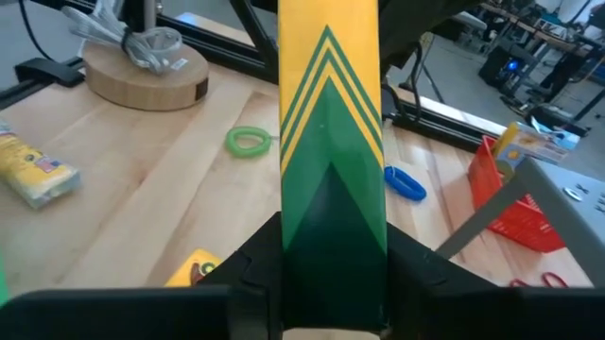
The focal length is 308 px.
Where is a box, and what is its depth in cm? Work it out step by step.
Pixel: (331, 142)
Endpoints: (279, 167), (383, 164)
Apparent size = √((383 - 279)² + (167 - 164)²) = 104 px
Physical size ≈ 2.5 cm
Distance = focal length × physical size / apparent size = 308 × 2.5 / 104 = 7.4 cm
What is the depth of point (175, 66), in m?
0.370
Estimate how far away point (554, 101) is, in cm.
357.1
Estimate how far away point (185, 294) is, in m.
0.035
